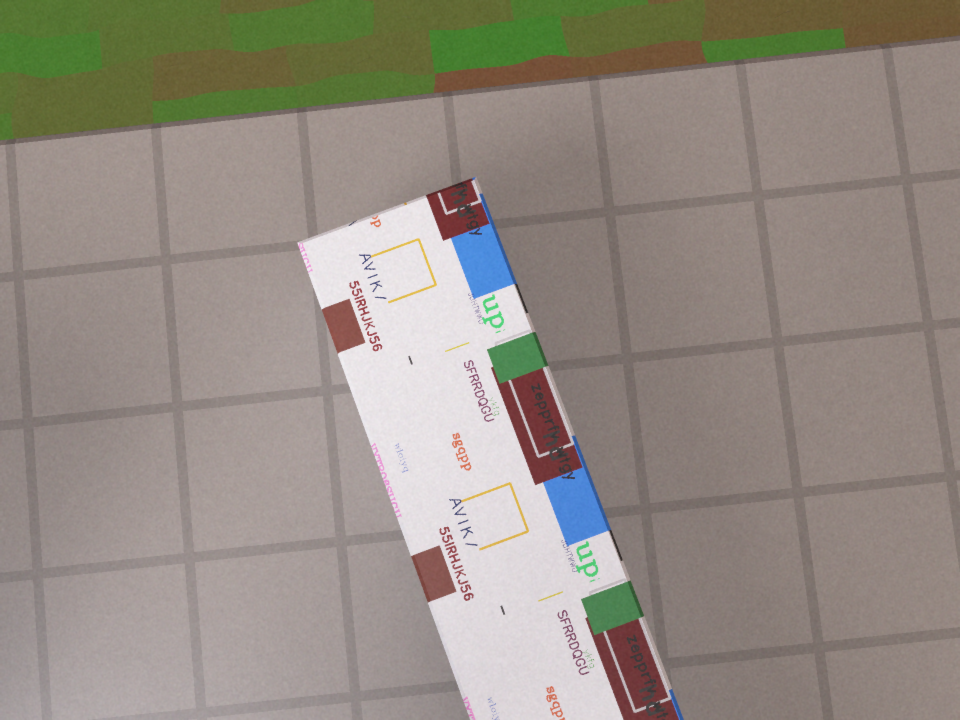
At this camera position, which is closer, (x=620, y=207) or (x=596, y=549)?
(x=596, y=549)

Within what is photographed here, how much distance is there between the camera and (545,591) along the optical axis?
1.133ft

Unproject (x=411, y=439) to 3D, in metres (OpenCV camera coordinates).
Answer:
(-0.015, 0.018, 0.351)

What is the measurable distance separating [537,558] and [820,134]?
13.3cm

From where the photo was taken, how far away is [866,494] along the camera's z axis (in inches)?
15.10

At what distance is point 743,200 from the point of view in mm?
395

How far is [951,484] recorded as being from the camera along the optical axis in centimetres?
38.3

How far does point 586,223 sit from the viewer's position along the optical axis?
39.5 cm

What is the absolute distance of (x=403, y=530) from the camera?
13.71 inches

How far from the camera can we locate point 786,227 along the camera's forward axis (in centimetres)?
39.3

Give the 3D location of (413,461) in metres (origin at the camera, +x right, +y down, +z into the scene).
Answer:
(-0.015, 0.022, 0.350)

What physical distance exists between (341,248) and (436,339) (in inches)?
1.18

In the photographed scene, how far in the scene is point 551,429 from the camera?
0.350m

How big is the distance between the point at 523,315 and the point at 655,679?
8.5 centimetres

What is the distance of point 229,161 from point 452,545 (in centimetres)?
11.9

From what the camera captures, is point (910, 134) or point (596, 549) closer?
point (596, 549)

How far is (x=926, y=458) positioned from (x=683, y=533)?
0.203ft

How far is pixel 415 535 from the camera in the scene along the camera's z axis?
0.348 metres

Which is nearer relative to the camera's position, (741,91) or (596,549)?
(596,549)

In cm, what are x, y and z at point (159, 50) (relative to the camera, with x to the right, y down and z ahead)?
(-27.0, -26.1, 133.7)

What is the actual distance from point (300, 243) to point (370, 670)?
104 millimetres
